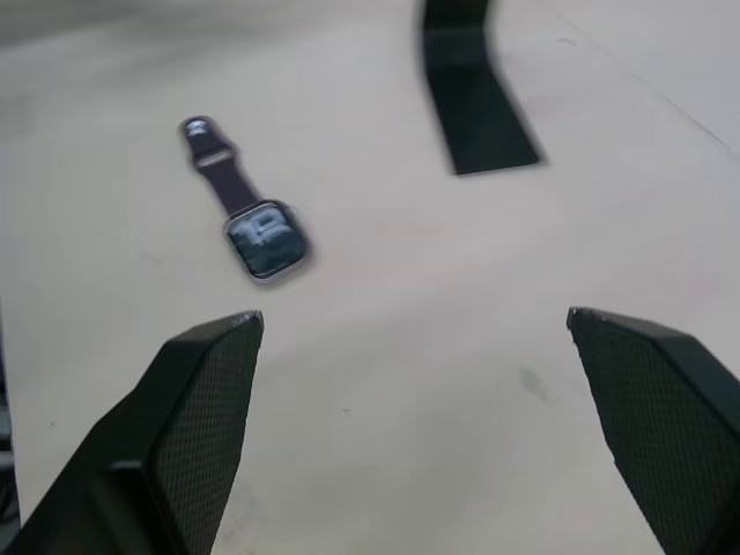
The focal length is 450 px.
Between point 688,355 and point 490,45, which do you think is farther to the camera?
point 490,45

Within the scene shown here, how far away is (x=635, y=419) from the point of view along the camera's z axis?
79 millimetres

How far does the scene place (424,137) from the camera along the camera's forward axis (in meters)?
0.301

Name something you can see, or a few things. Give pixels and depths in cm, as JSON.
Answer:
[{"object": "screen", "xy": [264, 236], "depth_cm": 25.0}]

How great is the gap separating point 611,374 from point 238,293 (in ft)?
0.627

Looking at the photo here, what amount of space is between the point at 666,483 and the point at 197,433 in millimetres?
73

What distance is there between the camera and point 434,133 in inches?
11.90

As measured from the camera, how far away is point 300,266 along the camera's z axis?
0.247m

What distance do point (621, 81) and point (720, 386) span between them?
33.4 centimetres

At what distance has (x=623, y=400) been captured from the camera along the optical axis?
0.083 m

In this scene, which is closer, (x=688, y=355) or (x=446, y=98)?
(x=688, y=355)

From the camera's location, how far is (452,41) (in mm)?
319

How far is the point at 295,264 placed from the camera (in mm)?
248

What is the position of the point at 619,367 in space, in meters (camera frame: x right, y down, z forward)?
(0.046, 0.017, 0.084)

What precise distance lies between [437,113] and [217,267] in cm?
17.6

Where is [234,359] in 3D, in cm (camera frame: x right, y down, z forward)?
(-2.5, 1.6, 8.4)

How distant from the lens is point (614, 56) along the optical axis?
343 mm

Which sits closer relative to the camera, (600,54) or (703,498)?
(703,498)
